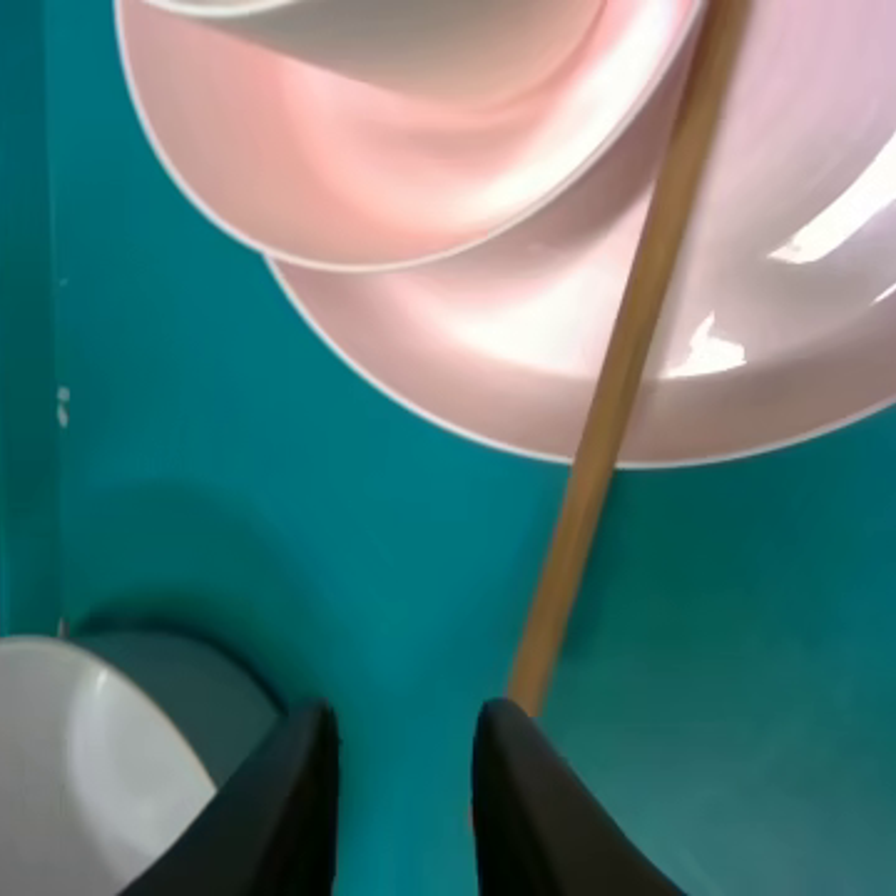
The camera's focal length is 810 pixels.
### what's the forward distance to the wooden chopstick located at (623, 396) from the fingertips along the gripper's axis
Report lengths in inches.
3.0 in.

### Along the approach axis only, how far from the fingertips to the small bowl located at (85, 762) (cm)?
12.2 cm.

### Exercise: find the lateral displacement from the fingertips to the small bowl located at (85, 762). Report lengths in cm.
10.3 cm to the left.

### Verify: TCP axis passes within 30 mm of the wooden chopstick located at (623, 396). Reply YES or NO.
NO.

